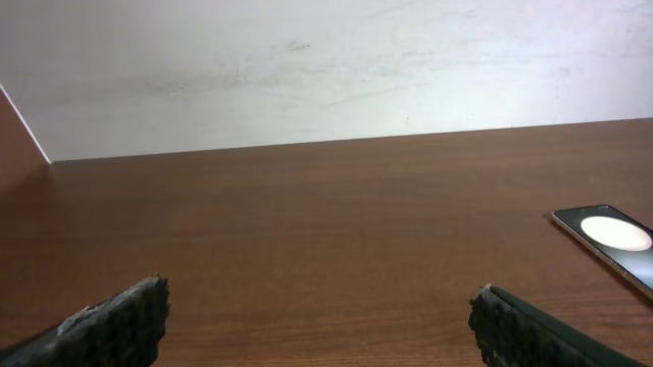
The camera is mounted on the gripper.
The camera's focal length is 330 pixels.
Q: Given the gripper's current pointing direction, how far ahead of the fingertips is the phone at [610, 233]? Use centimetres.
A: 20.9 cm.
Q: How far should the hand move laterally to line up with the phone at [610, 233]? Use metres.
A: Just about 0.291 m right.
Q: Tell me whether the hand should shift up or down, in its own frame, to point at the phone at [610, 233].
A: Move down.
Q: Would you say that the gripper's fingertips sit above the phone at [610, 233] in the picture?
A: No.
